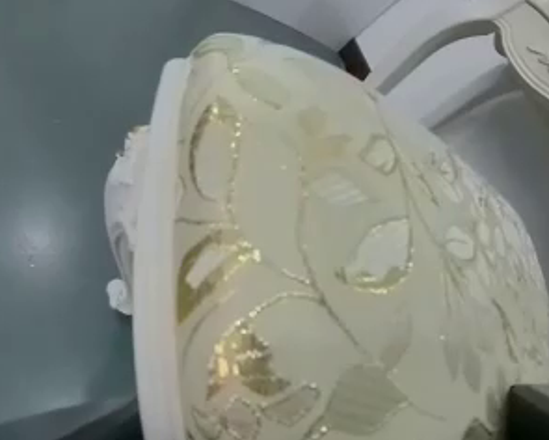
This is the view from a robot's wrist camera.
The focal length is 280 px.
Q1. Tell me how far into the scene the spot at pixel column 490, row 157 sits, measured from the camera. Use centimeters. Digits only.
A1. 72.8

Q2. Which one's nearer, the spot at pixel column 440, row 116 or the spot at pixel column 388, row 32?
A2. spot at pixel column 440, row 116

Q3. Ranking the spot at pixel column 460, row 138 and the spot at pixel column 294, row 21 by distance from the camera, which comes out farther?
A3. spot at pixel column 294, row 21

Q4. Can you tell me which is farther away, the spot at pixel column 449, row 40 or the spot at pixel column 194, row 32?
A4. spot at pixel column 194, row 32

Q5. Any idea how far the spot at pixel column 490, row 157 is from the spot at pixel column 194, row 32, in centimeters? Digits only.
A5. 96.1

